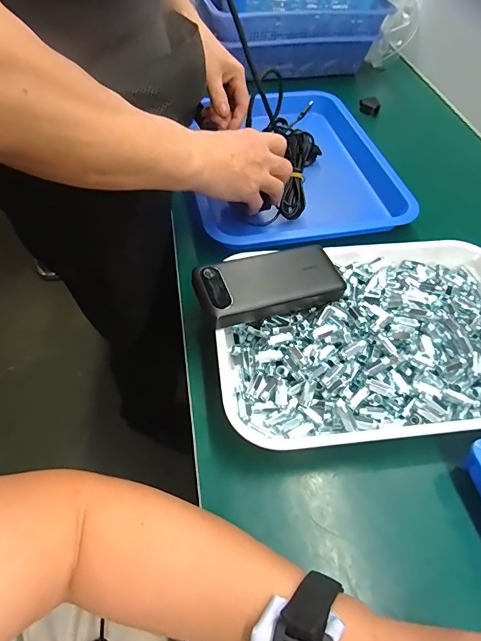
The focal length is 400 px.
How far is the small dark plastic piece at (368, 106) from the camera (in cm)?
77.8
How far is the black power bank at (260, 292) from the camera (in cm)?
43.0
